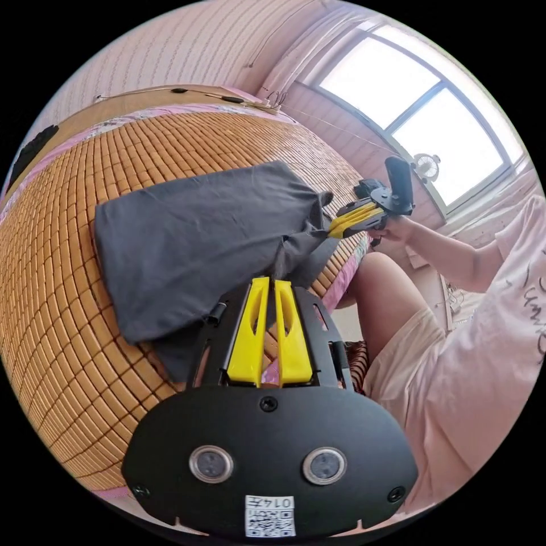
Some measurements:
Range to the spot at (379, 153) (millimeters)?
1090 millimeters
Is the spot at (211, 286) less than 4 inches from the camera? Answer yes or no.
No
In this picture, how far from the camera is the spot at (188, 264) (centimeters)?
21.1 centimeters
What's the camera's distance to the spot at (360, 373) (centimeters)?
30.6 centimeters
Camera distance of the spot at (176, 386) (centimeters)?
14.9 centimeters
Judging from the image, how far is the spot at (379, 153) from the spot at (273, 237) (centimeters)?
175.2 centimeters
